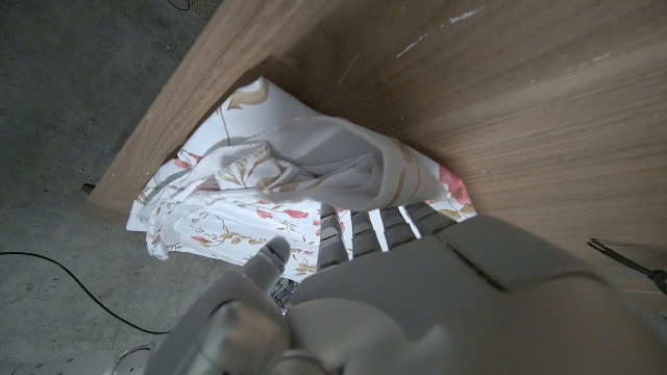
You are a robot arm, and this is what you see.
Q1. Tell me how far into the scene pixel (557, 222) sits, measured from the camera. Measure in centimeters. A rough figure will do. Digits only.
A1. 24

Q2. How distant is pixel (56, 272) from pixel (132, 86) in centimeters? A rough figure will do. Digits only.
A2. 58

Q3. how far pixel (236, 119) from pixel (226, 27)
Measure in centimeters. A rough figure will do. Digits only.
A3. 4

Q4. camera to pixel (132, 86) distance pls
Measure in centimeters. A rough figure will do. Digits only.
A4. 81

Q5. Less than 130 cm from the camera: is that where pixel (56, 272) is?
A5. Yes.

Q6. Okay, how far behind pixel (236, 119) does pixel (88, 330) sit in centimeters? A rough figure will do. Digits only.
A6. 54

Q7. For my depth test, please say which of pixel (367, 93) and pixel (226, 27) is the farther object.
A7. pixel (367, 93)

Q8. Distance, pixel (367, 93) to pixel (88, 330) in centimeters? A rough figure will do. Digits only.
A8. 100

